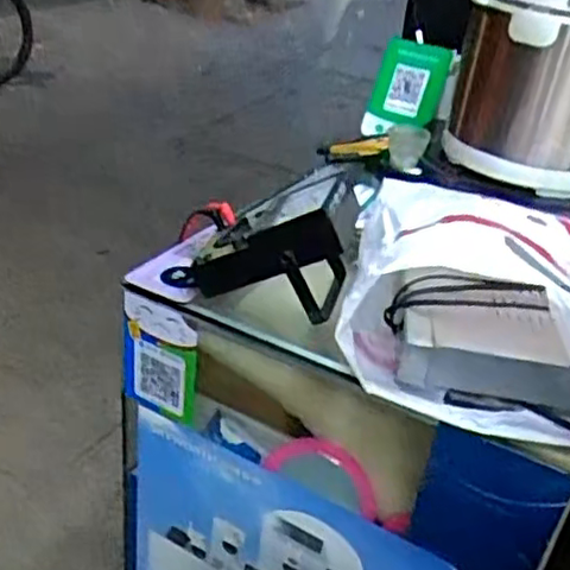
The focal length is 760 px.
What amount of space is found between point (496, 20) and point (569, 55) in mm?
99

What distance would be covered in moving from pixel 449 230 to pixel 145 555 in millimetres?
665

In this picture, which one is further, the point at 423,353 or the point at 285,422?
the point at 285,422

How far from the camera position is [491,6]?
1.017 metres

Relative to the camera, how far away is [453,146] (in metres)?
1.085

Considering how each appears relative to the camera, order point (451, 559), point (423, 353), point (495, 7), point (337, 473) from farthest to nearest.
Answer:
point (495, 7), point (337, 473), point (451, 559), point (423, 353)

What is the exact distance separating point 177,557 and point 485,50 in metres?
0.779

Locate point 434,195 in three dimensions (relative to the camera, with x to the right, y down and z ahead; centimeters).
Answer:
(15.0, -8.9, 79.8)

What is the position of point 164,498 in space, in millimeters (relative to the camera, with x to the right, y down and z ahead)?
(-155, 275, 948)

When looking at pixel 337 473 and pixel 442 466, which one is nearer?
pixel 442 466

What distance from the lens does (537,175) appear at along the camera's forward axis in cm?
104.7

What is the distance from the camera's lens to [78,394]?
206.7cm

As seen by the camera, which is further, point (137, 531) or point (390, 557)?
point (137, 531)

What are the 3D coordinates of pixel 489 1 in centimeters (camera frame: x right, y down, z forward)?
(25.5, -35.2, 101.4)

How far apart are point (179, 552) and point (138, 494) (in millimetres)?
96

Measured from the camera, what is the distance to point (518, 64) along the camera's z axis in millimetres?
1009

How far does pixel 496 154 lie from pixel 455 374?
1.511ft

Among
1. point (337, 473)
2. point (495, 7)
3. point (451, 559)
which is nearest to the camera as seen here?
point (451, 559)

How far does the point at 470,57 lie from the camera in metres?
1.048

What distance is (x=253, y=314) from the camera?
0.925 meters

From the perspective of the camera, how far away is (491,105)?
105.3 centimetres

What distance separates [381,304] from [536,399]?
6.88 inches

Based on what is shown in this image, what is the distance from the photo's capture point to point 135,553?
3.432 ft
